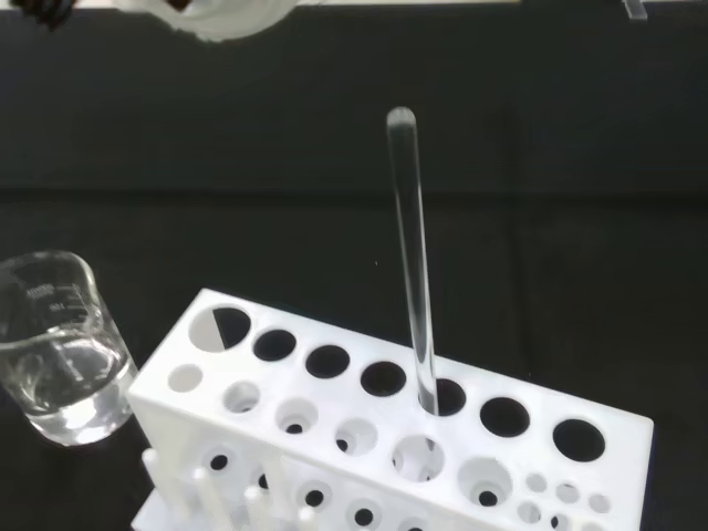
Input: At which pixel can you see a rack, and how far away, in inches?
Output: (266, 376), 12.5 inches
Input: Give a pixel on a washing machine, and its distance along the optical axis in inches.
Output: I can't find the washing machine in this picture.
